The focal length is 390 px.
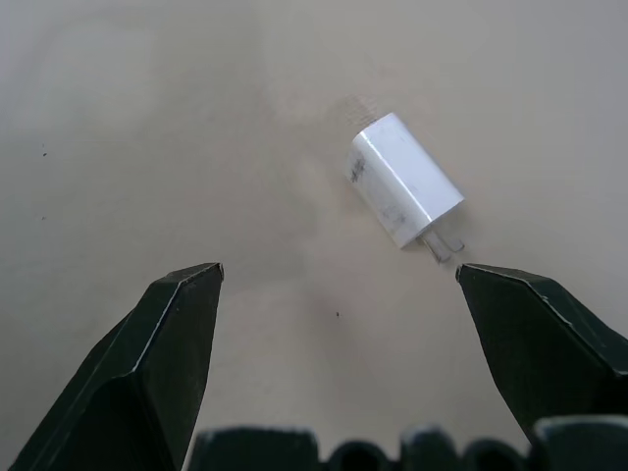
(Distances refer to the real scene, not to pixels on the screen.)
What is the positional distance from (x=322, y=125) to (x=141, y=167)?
66 mm

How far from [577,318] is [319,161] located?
0.095m

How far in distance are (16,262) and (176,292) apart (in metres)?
0.081

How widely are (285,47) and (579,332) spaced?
13.8 cm

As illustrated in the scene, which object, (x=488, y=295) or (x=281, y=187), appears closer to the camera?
(x=488, y=295)

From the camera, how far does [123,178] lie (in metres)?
0.131

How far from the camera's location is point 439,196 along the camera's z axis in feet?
0.357

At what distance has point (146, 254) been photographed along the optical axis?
0.402ft

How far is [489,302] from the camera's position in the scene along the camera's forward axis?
3.38 inches

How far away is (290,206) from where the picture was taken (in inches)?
5.30

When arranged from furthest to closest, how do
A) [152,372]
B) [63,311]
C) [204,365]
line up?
[63,311] → [204,365] → [152,372]

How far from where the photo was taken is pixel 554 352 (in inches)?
2.61

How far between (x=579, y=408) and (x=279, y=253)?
0.289ft

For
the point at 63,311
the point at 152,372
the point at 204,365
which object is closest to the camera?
the point at 152,372

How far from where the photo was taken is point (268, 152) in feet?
0.458

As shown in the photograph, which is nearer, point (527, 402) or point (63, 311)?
point (527, 402)

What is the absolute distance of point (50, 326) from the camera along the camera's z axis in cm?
11.3

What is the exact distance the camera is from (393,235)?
126 mm

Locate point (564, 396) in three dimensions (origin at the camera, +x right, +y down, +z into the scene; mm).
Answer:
(43, 27, 65)

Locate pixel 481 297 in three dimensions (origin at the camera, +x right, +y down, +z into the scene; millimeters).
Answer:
(40, 15, 89)

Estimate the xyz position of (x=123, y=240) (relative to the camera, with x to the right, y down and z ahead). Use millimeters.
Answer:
(-59, 2, 124)

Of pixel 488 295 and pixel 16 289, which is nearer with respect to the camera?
pixel 488 295

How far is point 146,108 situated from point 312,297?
0.090m
